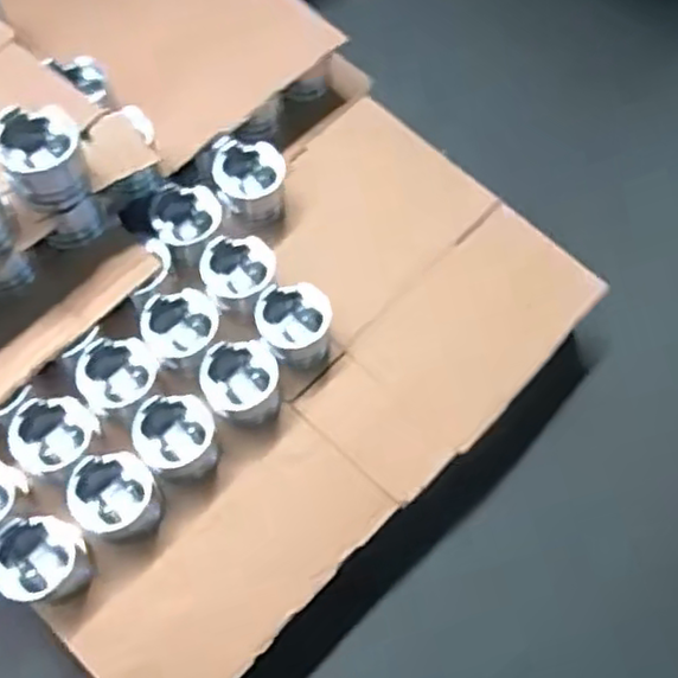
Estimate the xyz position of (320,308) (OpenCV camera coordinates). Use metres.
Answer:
(-0.028, -0.047, 1.237)

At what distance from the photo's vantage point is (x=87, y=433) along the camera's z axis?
1.161 m

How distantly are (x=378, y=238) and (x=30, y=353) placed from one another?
0.606 meters

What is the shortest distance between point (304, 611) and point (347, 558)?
0.099m

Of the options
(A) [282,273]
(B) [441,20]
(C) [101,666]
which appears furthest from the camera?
(B) [441,20]

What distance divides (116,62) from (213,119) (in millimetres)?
210

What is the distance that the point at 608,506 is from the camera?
7.027 feet

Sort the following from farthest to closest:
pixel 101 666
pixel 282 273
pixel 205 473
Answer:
pixel 282 273 → pixel 205 473 → pixel 101 666

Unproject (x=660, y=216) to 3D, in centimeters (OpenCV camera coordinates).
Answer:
(87.1, -33.2, 209.0)

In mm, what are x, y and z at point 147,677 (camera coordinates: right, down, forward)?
(-269, 476, 1088)

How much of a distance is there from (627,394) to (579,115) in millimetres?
778

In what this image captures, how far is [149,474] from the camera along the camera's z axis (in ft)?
3.805

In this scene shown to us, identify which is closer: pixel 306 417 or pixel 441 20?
pixel 306 417

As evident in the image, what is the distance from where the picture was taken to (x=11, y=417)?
116.2 centimetres

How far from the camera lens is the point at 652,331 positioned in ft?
7.073

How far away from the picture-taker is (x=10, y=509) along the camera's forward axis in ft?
3.691

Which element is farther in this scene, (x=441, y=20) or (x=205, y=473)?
(x=441, y=20)

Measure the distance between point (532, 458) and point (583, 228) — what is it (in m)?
0.666

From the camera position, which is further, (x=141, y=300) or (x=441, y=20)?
(x=441, y=20)

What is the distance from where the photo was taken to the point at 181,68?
1.437 m

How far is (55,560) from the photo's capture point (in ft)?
3.687

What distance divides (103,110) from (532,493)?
60.39 inches

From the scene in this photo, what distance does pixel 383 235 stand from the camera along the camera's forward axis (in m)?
1.409
